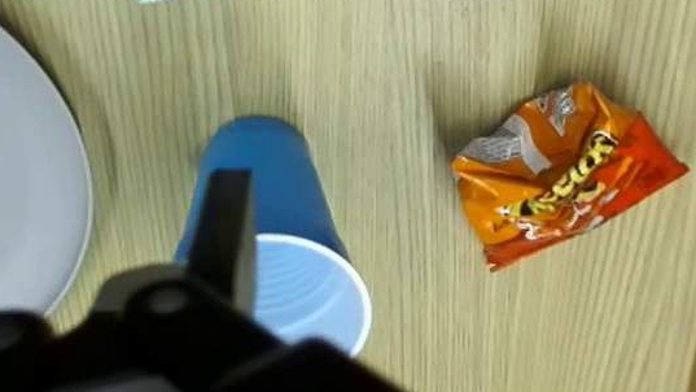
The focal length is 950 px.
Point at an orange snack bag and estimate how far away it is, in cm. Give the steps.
Position in the image: (574, 161)
Edges: (464, 213), (646, 122)
Apparent size = √((646 − 464)² + (213 − 122)²) = 203 px
True size ≈ 10.6 cm
Distance = focal length × true size / apparent size = 950 × 10.6 / 203 = 49.6 cm
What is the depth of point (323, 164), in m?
0.51
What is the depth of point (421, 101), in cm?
50.1
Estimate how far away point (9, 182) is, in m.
0.49
